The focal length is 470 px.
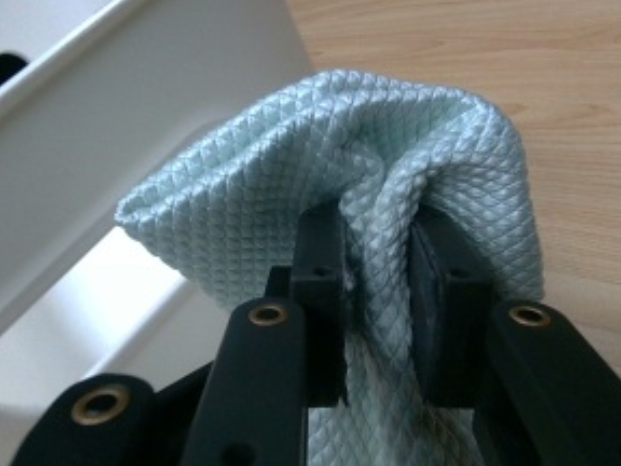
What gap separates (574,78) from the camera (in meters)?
0.234

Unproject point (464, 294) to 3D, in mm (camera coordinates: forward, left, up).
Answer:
(74, -24, -10)

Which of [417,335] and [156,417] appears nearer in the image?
[156,417]

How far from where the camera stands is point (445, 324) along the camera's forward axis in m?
0.075

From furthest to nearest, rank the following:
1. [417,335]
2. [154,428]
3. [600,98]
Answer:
[600,98] → [417,335] → [154,428]

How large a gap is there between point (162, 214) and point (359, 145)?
0.134ft

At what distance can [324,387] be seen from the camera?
79 millimetres

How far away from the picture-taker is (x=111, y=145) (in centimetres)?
9.7

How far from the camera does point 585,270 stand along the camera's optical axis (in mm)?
173

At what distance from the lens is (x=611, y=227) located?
0.179 m

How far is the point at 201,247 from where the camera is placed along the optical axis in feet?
0.313

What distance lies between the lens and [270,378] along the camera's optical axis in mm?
60

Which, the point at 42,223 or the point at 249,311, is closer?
the point at 249,311

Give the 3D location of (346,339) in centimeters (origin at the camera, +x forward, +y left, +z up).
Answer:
(8.5, -0.6, -1.9)

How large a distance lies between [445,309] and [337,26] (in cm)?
35.1

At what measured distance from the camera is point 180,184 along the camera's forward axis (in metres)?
0.092

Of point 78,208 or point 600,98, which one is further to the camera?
point 600,98

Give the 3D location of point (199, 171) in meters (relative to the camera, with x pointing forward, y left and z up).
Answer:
(0.093, 0.022, 0.012)

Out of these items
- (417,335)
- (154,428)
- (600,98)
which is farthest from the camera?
(600,98)

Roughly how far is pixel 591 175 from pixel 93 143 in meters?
0.193

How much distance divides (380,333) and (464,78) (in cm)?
22.6

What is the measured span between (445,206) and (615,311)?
106 mm

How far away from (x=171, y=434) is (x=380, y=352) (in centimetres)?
4.0
